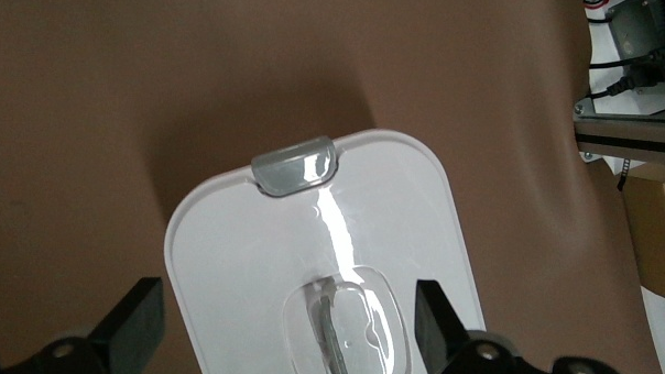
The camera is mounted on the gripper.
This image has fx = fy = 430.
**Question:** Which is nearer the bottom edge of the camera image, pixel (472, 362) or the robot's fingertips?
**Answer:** pixel (472, 362)

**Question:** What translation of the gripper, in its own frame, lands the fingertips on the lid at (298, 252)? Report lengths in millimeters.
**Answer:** left 4 mm, down 42 mm and forward 174 mm

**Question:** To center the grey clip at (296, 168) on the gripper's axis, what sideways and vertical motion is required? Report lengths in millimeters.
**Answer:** left 5 mm and up 26 mm

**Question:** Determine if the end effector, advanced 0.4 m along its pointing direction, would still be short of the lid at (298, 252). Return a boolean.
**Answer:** false

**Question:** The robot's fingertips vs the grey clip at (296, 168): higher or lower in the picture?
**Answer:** lower

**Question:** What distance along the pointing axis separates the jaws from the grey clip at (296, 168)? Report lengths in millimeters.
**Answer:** 167 mm

